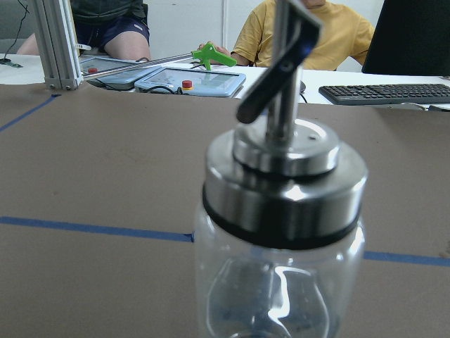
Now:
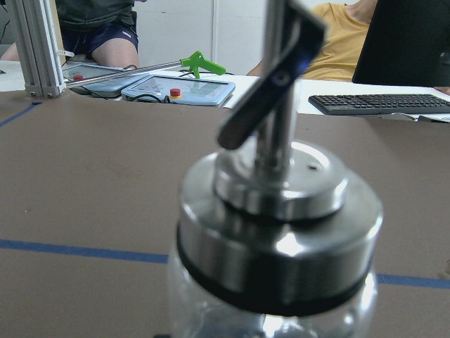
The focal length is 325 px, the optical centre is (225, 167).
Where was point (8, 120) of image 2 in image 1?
[30, 111]
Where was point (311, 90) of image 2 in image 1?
[321, 81]
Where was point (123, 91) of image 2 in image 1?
[136, 84]
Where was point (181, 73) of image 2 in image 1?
[192, 65]
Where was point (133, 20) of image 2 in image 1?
[145, 13]
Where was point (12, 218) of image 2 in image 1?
[40, 201]
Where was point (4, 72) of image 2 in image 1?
[21, 66]
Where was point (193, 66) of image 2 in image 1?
[203, 58]
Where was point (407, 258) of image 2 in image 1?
[409, 238]
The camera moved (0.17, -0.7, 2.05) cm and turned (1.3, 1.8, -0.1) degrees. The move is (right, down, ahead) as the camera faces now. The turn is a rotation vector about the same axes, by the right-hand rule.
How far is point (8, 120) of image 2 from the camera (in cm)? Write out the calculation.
In image 1: (30, 111)
Lens distortion: small
Corrected for the turn = (30, 111) rotated by (-1.3, -1.8, 0.1) degrees = (17, 117)
Parallax in x = 17 - 8 = 9 px, too small to triangulate
Estimated depth ≈ 53.3 cm
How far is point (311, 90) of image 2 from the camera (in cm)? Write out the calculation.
In image 1: (321, 81)
Lens distortion: small
Corrected for the turn = (321, 81) rotated by (-1.3, -1.8, 0.1) degrees = (310, 90)
Parallax in x = 310 - 311 = -1 px, too small to triangulate
Estimated depth ≈ 112.0 cm
